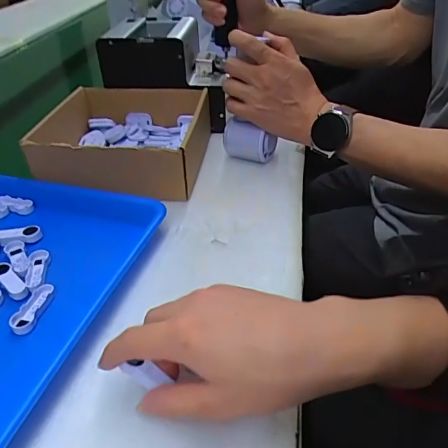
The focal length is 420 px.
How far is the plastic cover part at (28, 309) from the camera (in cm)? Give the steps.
Edges: (53, 286), (13, 332)
Actual span ~ 5.4 cm
Span in pixels = sqrt((53 - 13)**2 + (332 - 286)**2) = 61 px
Depth = focal length * actual span / span in pixels = 420 * 5.4 / 61 = 37.2 cm
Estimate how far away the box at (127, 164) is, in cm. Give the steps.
Edges: (20, 142), (208, 144)
Actual span ~ 25.6 cm
Span in pixels = sqrt((208 - 20)**2 + (144 - 142)**2) = 188 px
Depth = focal length * actual span / span in pixels = 420 * 25.6 / 188 = 57.2 cm
